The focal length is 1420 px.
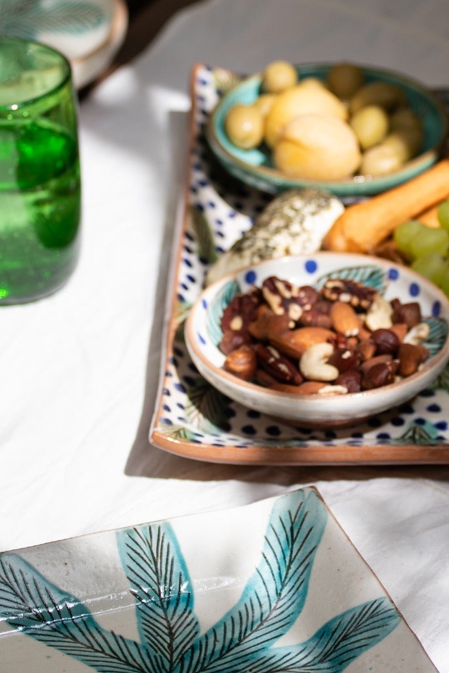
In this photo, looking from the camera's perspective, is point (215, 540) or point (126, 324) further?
point (126, 324)

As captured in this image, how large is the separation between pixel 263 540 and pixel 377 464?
4.8 inches

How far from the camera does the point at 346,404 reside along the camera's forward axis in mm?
878

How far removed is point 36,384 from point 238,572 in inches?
10.2

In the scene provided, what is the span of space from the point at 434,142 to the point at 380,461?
36 centimetres

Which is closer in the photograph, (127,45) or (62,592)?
(62,592)

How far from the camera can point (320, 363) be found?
0.89m

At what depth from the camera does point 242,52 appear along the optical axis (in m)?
1.34

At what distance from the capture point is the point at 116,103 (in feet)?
4.24

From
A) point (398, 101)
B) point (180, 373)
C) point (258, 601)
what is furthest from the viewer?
point (398, 101)

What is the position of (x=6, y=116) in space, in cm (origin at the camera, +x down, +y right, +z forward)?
(-15, -15, 96)

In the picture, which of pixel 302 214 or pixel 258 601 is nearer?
pixel 258 601

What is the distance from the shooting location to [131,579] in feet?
2.63

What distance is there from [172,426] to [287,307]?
0.36ft

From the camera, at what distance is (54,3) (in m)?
1.35

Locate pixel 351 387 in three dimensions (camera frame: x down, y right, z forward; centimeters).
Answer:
(3, 8, 89)

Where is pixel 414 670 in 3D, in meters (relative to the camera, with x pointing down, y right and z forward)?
(0.17, 0.10, 0.73)

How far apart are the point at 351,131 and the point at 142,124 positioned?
0.21 m

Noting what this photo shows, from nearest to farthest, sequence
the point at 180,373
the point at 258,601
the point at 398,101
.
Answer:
the point at 258,601 < the point at 180,373 < the point at 398,101

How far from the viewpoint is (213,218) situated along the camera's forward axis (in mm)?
1138

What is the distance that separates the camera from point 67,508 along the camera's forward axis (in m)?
0.90

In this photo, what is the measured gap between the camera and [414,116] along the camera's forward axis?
118 cm

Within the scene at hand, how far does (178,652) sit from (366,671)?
103mm
